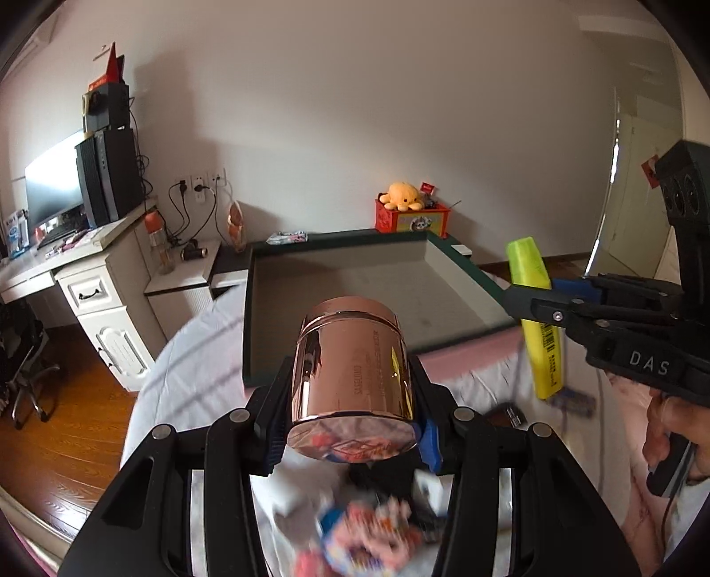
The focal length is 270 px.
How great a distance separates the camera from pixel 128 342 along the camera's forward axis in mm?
798

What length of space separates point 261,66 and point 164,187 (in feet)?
2.34

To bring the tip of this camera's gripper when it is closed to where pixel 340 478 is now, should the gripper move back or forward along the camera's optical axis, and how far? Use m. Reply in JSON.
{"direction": "forward", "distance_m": 0.026}

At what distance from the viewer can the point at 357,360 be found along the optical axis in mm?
85

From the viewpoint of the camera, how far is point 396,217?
1203 millimetres

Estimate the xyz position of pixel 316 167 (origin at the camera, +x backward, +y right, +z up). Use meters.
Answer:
(-1.188, -0.152, 0.585)

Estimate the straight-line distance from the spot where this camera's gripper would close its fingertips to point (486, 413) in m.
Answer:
0.16

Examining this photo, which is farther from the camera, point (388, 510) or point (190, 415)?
point (190, 415)

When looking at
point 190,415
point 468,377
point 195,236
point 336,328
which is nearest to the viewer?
point 336,328

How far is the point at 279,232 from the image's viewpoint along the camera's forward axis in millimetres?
1313

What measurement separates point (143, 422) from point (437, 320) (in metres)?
0.35

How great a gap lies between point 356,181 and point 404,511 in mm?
1339

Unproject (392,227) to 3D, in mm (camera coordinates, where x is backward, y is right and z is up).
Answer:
(-1229, 203, 302)

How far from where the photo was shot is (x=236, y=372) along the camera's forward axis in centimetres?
25.4

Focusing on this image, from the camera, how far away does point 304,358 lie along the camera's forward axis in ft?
0.30

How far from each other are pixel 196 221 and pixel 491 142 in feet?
5.58

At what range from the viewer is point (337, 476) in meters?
0.16

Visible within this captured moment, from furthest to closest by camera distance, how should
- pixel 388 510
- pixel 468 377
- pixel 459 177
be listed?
pixel 459 177, pixel 468 377, pixel 388 510

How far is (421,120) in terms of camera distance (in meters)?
1.17

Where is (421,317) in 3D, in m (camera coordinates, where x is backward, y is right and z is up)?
(-0.325, 0.089, -0.031)

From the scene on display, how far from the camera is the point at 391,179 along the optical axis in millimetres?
1314

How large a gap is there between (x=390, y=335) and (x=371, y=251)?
0.33 meters

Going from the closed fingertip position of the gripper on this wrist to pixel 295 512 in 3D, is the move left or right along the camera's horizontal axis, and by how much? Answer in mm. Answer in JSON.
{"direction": "left", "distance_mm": 35}

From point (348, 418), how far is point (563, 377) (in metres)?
0.30

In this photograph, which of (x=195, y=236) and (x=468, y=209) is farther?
(x=468, y=209)

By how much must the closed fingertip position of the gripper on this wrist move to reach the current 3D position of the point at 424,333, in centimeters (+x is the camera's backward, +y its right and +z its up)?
(-17.1, 8.7, -1.2)
